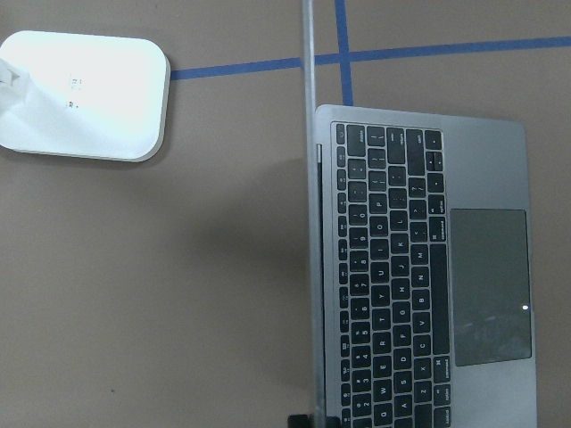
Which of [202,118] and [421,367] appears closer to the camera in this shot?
[421,367]

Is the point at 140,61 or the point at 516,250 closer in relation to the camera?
the point at 516,250

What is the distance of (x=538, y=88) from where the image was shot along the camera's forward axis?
402 millimetres

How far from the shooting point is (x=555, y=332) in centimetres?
38.2

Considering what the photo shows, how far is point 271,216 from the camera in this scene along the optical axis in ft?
1.33

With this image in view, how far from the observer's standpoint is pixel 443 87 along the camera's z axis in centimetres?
40.7

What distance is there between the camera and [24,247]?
41.4 cm

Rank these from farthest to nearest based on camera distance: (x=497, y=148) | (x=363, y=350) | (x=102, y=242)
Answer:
1. (x=102, y=242)
2. (x=497, y=148)
3. (x=363, y=350)

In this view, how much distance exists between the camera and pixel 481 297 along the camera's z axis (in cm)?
37.1

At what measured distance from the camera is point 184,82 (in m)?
0.42

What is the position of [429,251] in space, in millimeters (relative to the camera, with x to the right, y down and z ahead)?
(127, 32, 366)

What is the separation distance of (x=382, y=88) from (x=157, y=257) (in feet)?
0.91

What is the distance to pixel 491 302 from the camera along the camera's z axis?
1.220 ft

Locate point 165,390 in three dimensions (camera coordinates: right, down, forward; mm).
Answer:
(-116, 169, 399)

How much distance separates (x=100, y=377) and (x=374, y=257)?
0.29 metres

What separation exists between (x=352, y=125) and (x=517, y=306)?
22.2cm

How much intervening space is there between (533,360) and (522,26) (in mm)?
321

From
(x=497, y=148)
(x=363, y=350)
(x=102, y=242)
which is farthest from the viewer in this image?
(x=102, y=242)

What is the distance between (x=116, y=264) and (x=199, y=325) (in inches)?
4.01

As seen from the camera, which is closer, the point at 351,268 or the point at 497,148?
the point at 351,268

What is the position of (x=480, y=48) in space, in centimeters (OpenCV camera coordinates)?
(19.2, -16.5, 40.8)

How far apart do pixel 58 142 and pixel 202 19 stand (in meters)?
0.19

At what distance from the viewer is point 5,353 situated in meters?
0.41
